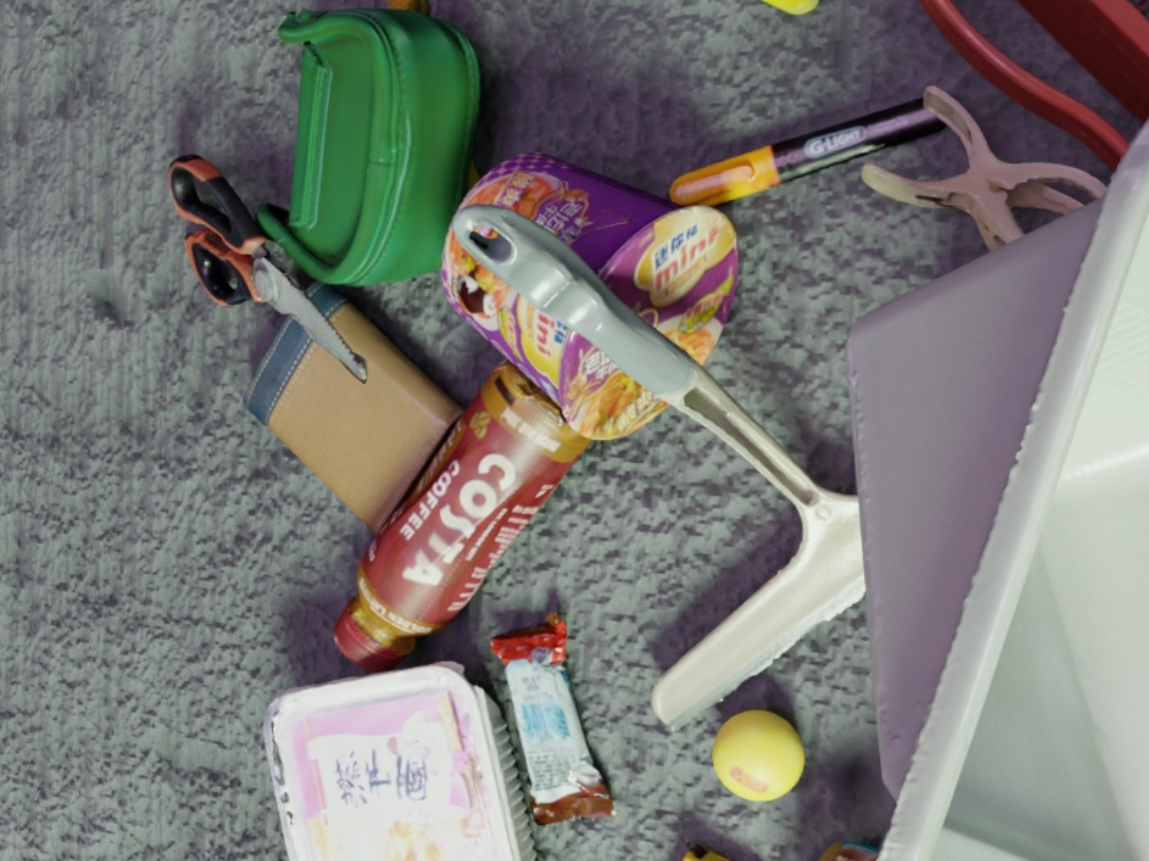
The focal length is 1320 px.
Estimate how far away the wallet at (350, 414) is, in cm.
70.1
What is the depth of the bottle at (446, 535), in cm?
65.7
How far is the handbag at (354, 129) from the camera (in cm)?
65.5
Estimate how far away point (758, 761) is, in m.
0.573
